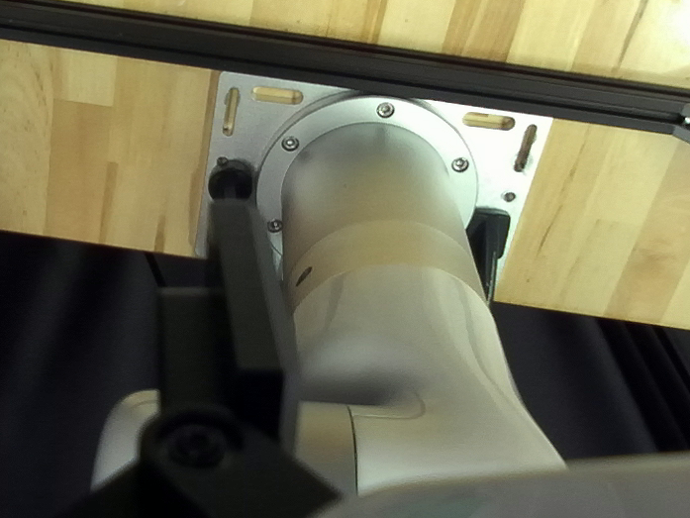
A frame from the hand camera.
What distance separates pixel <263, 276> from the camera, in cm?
12.4 cm
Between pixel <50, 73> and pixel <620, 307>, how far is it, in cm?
38.0 cm
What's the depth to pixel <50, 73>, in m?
0.584 m
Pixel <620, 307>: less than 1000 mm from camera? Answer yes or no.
yes
